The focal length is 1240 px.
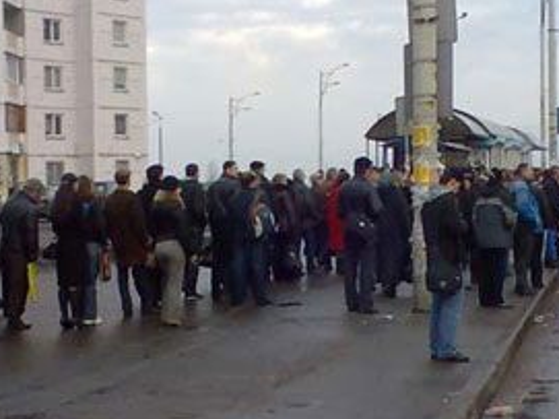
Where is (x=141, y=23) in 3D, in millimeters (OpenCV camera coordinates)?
(-7919, -10665, 72292)

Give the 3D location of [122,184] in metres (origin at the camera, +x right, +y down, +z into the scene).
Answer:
(-1.71, -0.27, 13.70)

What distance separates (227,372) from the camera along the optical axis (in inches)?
402

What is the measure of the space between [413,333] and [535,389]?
2.40 meters

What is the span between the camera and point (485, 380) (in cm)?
966

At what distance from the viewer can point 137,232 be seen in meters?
13.6

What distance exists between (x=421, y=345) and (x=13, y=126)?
56.3m

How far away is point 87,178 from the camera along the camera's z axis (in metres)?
13.2

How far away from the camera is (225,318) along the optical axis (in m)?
13.9

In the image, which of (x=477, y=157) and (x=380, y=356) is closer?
(x=380, y=356)

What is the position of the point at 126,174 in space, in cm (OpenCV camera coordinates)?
(-165, -38, 1365)

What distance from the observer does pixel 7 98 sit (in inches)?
2501

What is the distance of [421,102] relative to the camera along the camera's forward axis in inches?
551

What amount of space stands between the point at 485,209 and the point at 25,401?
725cm

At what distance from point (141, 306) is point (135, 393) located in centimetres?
545

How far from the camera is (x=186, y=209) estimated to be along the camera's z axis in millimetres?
14372

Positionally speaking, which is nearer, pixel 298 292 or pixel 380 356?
pixel 380 356

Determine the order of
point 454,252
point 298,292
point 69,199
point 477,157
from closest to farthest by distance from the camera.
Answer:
point 454,252 < point 69,199 < point 298,292 < point 477,157

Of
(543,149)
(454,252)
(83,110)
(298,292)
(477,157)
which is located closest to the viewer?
(454,252)

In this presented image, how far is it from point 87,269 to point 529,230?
648 cm

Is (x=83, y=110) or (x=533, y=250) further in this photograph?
(x=83, y=110)

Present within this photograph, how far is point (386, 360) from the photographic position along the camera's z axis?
1080 cm

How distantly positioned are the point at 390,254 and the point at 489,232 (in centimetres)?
186
